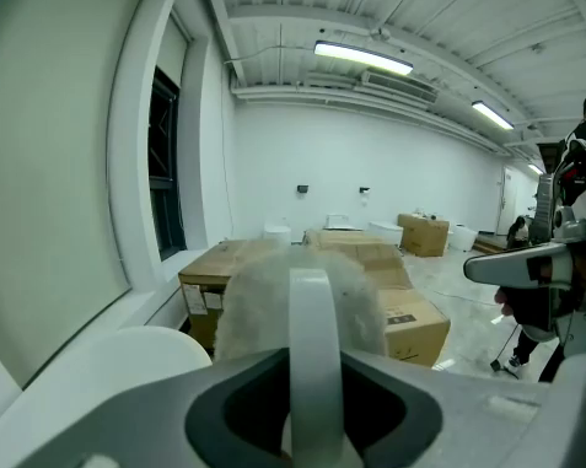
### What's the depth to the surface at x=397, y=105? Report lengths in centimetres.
230.7 cm.

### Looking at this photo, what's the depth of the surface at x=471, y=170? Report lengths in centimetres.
296.2 cm or so.

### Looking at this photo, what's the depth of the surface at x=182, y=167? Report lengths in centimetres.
Around 147.1 cm.

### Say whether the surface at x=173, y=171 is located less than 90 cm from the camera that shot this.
Nope

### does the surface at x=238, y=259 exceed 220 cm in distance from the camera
Nope

